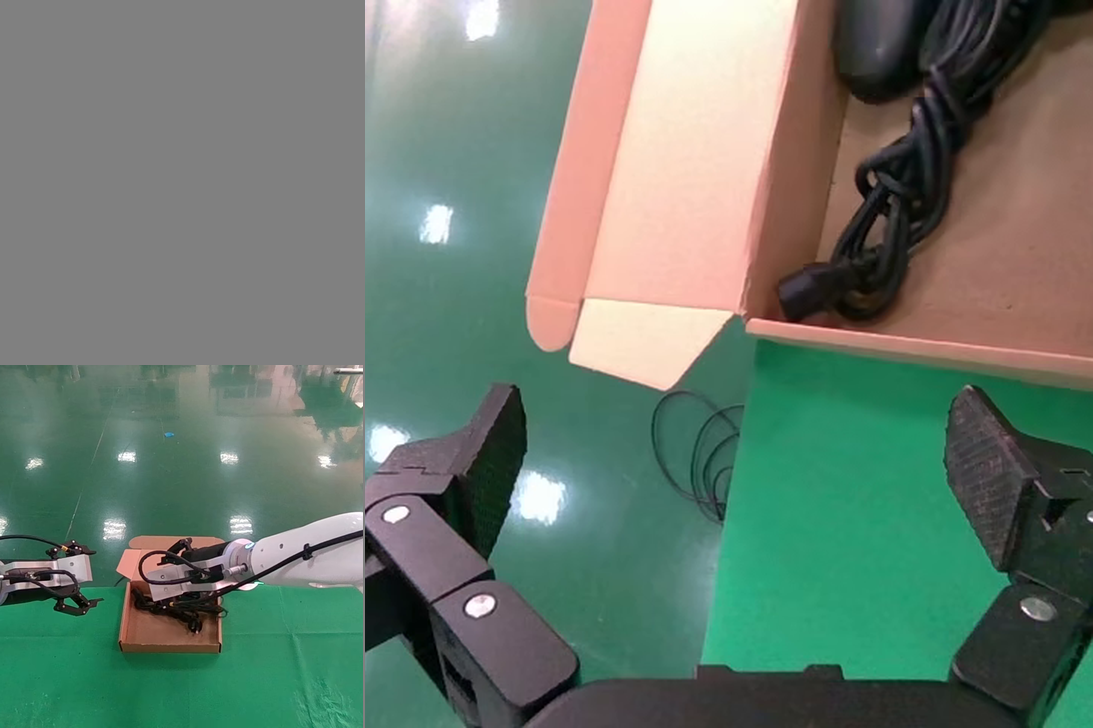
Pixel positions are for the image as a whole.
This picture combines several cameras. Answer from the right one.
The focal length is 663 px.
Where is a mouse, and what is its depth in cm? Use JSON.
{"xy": [878, 46], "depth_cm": 31.5}
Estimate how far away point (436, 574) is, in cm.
9.2
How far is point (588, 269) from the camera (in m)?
0.442
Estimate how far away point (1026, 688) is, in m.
0.072
